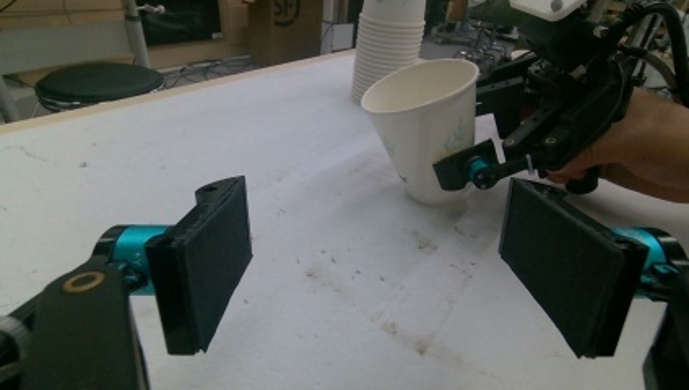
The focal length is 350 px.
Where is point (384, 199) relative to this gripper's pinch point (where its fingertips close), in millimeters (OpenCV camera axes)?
(20, -2, 150)

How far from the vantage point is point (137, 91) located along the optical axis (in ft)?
3.163

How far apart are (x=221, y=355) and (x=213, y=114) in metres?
0.270

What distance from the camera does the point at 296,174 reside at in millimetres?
279

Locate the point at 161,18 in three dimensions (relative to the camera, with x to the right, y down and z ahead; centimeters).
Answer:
(-112.0, -107.6, 215.3)

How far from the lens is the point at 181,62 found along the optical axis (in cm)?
231.3

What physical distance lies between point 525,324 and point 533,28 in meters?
0.176

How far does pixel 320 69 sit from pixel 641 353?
48.2 cm

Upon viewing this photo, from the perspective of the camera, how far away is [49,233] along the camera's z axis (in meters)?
0.203

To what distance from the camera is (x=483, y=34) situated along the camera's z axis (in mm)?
3121

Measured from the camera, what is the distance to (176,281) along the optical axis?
68mm

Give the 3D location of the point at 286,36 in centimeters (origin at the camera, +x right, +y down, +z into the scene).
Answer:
(-37.2, -103.3, 231.5)

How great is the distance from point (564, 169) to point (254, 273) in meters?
0.218

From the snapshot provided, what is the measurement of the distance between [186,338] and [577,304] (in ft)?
0.270

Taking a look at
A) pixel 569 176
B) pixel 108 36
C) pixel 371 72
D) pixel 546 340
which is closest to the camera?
pixel 546 340

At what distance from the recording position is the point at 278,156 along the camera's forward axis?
301 millimetres

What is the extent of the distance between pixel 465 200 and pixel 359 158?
96mm

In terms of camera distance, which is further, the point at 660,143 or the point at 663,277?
the point at 660,143

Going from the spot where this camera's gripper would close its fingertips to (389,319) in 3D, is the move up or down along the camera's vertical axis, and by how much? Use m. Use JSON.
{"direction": "down", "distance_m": 0.056}

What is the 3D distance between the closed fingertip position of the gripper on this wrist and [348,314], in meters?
0.083

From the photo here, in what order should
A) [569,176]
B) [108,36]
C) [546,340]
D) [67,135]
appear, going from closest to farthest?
[546,340] → [569,176] → [67,135] → [108,36]

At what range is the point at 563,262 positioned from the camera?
80 mm

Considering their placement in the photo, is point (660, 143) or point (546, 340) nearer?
point (546, 340)

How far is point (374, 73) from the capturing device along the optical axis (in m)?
0.388

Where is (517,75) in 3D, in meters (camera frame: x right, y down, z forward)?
(0.130, -0.087, 0.260)

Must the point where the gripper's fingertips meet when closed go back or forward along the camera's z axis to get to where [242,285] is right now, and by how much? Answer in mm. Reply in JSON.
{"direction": "forward", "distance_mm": 72}

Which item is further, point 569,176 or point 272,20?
point 272,20
